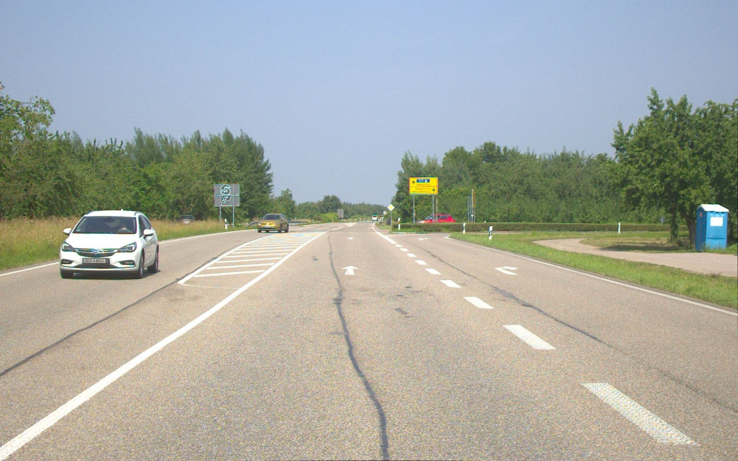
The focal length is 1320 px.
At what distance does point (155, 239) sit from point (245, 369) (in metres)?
17.9

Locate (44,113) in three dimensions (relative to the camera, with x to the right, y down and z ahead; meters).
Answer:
(-14.84, -5.17, 60.71)

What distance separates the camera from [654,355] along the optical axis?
13.9 meters

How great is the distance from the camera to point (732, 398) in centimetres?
1072

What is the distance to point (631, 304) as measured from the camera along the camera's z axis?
2170 centimetres

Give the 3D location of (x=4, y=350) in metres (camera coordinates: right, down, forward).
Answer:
(-3.87, 1.32, 14.08)

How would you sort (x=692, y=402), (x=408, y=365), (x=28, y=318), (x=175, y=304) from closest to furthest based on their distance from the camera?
(x=692, y=402) → (x=408, y=365) → (x=28, y=318) → (x=175, y=304)

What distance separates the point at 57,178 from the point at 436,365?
229ft

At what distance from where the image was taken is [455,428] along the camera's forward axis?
9.13 metres

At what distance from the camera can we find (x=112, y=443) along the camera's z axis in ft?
27.6

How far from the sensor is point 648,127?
6815 cm

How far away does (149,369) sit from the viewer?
12.4 metres

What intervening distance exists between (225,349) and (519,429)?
18.7 feet

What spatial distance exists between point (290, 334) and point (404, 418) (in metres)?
6.66

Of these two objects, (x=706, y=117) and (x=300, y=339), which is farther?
(x=706, y=117)

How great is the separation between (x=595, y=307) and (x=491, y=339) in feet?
18.5

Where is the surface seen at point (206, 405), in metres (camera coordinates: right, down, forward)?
(-1.24, 1.38, 10.16)

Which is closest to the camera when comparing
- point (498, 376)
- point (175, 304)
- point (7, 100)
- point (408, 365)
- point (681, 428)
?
point (681, 428)

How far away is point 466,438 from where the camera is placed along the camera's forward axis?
889cm

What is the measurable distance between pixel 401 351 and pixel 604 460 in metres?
6.30

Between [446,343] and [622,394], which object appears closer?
[622,394]

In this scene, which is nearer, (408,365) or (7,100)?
(408,365)

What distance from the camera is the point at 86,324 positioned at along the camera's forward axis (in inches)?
682
